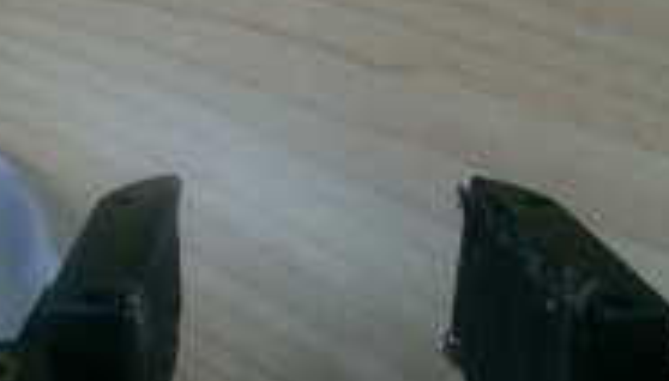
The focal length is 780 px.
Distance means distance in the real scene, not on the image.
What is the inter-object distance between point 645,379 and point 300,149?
0.097 metres

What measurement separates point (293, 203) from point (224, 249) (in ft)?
0.054

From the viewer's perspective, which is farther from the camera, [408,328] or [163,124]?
[163,124]

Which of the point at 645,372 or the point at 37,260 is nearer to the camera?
the point at 645,372

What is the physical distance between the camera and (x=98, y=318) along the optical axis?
2.79 inches

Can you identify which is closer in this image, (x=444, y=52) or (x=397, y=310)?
(x=397, y=310)

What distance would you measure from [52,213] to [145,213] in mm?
73

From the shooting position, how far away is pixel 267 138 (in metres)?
0.162

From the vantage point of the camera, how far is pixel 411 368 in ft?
0.457

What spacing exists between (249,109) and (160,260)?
8.3cm

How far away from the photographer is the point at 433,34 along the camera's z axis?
0.174 meters

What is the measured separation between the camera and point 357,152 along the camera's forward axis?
160 mm

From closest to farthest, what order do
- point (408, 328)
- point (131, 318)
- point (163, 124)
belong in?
point (131, 318) → point (408, 328) → point (163, 124)

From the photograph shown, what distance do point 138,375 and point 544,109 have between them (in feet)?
0.375

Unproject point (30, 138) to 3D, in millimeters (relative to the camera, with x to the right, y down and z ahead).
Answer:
(-66, -11, 164)

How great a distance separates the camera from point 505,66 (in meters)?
0.169

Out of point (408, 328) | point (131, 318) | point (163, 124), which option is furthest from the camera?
point (163, 124)

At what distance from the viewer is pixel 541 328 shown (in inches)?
3.12

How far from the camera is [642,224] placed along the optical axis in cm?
15.1

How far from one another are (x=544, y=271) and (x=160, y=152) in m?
0.100

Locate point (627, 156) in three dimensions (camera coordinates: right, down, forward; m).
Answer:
(0.056, -0.006, 0.158)

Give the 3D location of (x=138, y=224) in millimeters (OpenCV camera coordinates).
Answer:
(-23, 4, 88)

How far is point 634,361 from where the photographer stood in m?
0.074
